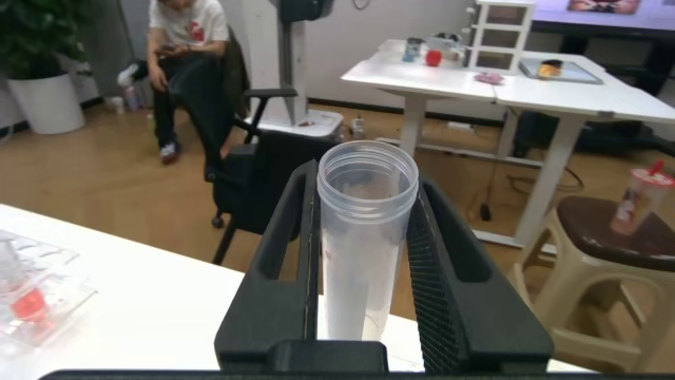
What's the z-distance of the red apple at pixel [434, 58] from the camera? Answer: 160.2 centimeters
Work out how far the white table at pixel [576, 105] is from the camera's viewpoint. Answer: 117.4 centimeters
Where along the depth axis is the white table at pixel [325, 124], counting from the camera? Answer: 208.8 centimeters
